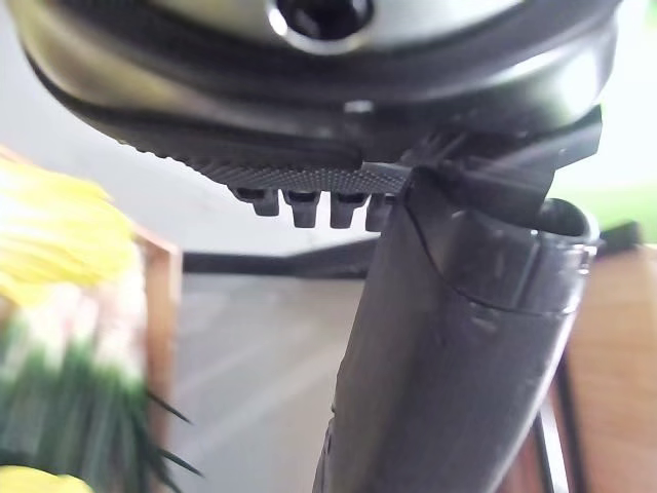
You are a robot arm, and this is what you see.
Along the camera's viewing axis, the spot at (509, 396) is 52 millimeters out.
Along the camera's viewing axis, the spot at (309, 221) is 138 millimeters out.
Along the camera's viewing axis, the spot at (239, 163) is 58 millimeters out.
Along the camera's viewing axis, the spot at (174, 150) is 54 millimeters out.
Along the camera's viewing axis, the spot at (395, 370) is 58 millimeters out.
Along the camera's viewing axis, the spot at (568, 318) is 47 millimeters out.
